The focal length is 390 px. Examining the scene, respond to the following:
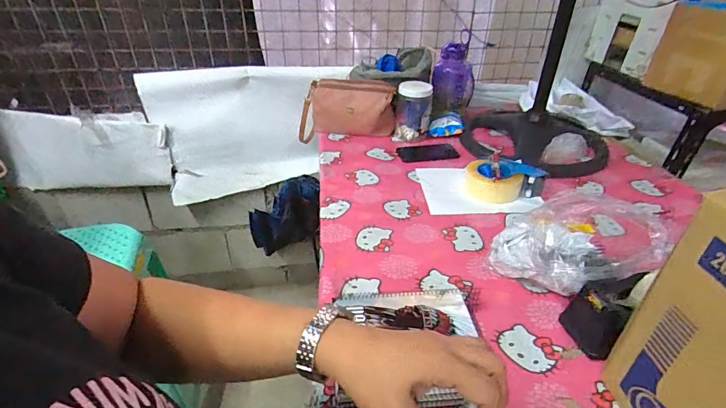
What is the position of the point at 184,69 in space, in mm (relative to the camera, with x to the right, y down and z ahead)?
(-531, -402, 1177)

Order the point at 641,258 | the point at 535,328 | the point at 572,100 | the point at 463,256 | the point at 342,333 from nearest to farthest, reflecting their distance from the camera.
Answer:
the point at 342,333
the point at 641,258
the point at 535,328
the point at 463,256
the point at 572,100

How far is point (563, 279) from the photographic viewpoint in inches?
24.56

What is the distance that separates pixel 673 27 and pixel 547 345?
3.120 feet

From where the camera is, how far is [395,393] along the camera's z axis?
275 mm

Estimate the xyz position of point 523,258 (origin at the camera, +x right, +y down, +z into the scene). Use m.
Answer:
(0.266, 0.091, 0.653)

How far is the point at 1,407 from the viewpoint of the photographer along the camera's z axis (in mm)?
168

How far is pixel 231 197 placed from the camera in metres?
1.362

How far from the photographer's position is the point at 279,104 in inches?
50.09

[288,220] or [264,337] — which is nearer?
[264,337]

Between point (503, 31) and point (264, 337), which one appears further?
point (503, 31)

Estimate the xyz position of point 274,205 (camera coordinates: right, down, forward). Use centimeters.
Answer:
(-31.2, 0.4, 138.9)

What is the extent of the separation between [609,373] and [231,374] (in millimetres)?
487

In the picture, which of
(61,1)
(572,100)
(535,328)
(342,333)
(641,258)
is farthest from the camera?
(572,100)

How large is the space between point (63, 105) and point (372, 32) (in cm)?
95.0

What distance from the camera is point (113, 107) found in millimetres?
1190

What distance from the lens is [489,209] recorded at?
2.861 feet

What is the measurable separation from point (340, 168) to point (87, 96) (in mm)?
804

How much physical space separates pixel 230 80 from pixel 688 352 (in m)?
1.226

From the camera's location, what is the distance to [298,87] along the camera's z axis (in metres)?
1.249

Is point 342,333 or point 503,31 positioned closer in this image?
point 342,333

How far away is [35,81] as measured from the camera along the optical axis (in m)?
1.117

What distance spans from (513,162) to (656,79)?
0.577 m
